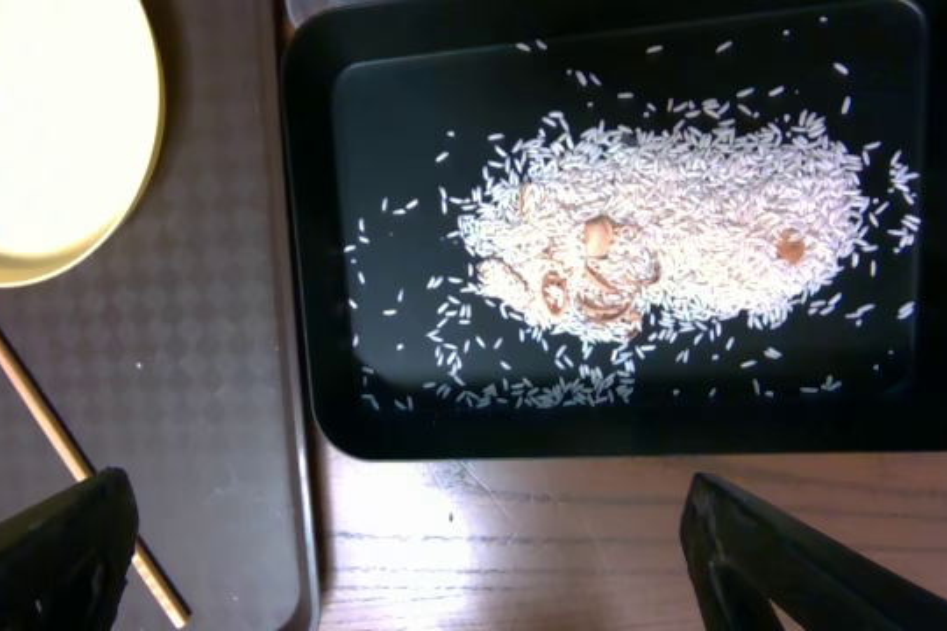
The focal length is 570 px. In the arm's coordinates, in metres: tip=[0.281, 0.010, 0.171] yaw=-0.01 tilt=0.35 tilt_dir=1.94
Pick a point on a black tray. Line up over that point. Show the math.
Black tray: pixel (355, 121)
Going straight down, the gripper lands at: (454, 346)
Offset right in the image ≈ -0.047 m
Offset up in the image ≈ 0.106 m
Image right, in the arm's axes = (cos(yaw), sin(yaw)) = (cos(-0.01), sin(-0.01)) = (1.000, -0.010)
Image up, in the arm's axes = (-sin(yaw), cos(yaw)) = (0.010, 1.000)
Move = offset right × image right + offset up × image up = -0.047 × (1.000, -0.010) + 0.106 × (0.010, 1.000) = (-0.046, 0.106) m
Goal = tip + move = (0.281, 0.010) + (-0.046, 0.106) = (0.235, 0.116) m
Length of the move = √((-0.046)² + 0.106²) = 0.116 m
Lined up to begin with (within 0.02 m)? 0.116 ≥ 0.02, so no
